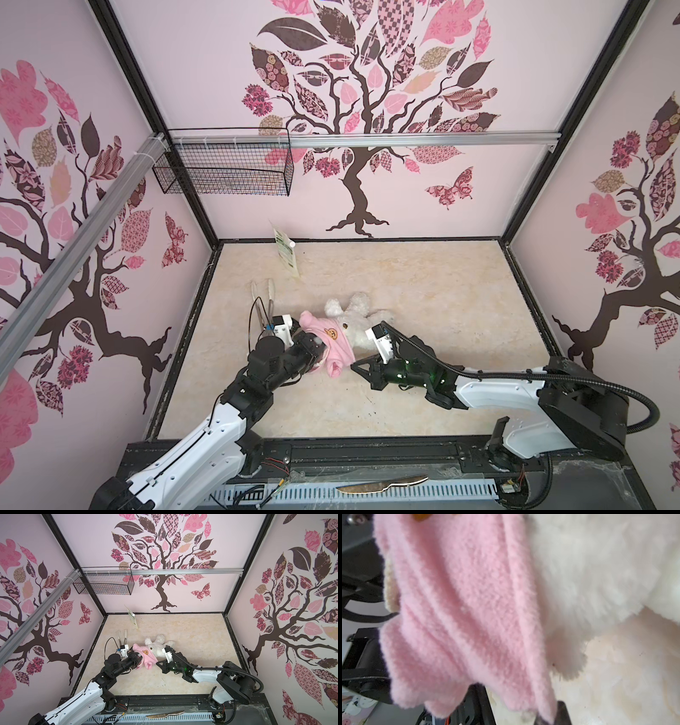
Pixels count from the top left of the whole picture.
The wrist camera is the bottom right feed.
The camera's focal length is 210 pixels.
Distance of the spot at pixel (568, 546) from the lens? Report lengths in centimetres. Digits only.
5.8
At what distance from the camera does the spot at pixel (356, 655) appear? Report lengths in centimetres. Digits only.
32.1
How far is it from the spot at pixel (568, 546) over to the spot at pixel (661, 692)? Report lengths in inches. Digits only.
6.3
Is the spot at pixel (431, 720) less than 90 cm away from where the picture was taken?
Yes
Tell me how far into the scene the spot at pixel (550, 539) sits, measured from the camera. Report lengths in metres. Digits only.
0.060
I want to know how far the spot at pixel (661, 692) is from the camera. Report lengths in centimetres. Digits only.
15.5
